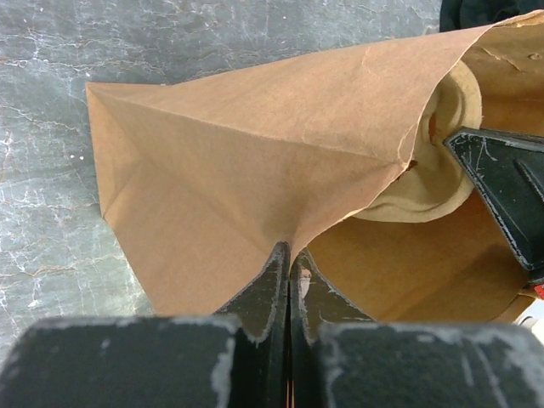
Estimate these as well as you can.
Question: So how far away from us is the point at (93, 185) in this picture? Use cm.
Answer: 34 cm

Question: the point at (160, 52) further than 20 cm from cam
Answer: yep

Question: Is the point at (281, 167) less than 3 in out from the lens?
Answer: nope

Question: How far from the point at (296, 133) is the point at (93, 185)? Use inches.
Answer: 11 in

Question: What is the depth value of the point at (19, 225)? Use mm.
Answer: 315 mm

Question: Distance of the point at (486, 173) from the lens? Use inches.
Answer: 7 in

